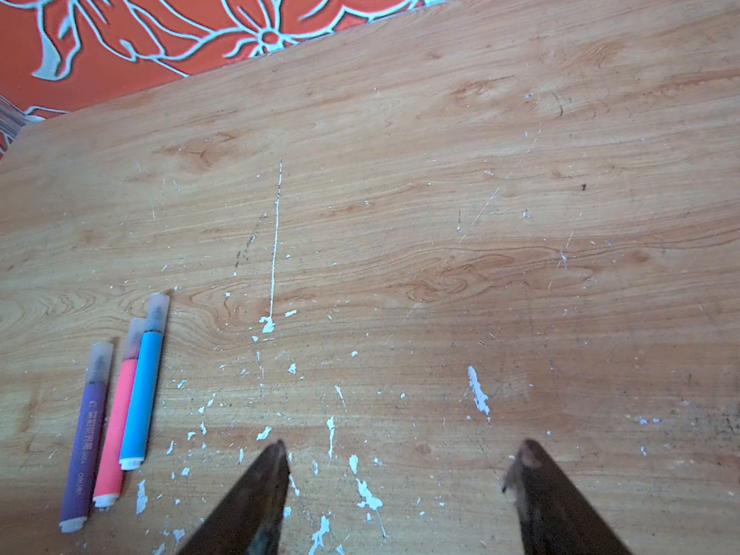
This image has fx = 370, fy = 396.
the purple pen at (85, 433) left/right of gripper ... Left.
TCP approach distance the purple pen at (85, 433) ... 14.4 cm.
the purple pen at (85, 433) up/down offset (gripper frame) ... Down 17.1 cm.
